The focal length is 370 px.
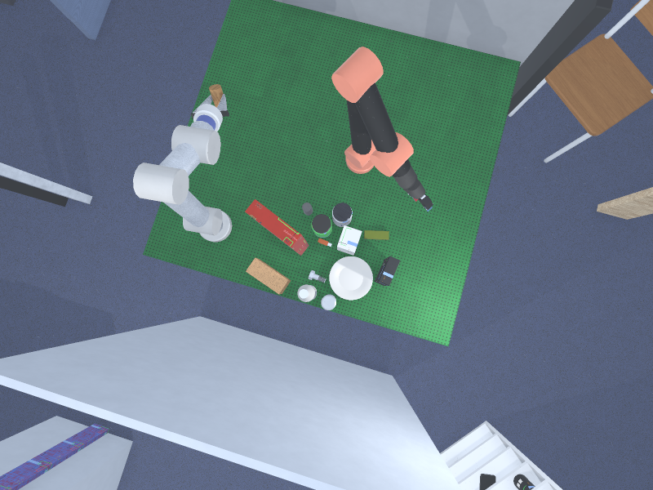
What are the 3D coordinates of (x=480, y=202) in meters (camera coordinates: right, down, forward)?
(0.602, -0.168, 1.438)

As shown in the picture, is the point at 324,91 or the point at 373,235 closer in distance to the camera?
the point at 373,235

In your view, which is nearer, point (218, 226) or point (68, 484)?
point (218, 226)

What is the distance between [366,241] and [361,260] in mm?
81

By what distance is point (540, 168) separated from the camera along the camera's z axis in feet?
7.785

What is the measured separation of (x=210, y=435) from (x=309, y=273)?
2.162ft

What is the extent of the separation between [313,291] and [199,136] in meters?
0.608

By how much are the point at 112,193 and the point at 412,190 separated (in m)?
2.122

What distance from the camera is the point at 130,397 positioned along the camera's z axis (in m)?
0.954

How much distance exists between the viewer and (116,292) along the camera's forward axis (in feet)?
7.776

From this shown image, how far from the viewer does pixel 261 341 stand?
83.32 inches

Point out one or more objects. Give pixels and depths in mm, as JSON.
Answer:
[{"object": "block", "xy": [376, 234], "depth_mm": 1418}, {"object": "box", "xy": [387, 271], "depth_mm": 1251}, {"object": "plate", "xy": [351, 278], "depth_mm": 1416}]

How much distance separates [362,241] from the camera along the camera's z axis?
1.435 meters

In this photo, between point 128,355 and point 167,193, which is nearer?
point 167,193

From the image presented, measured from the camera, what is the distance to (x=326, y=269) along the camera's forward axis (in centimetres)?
142.7

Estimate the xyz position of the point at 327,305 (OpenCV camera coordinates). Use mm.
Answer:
(4, 212, 1279)

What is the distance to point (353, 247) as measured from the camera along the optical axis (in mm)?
1315

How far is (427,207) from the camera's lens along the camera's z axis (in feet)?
4.116
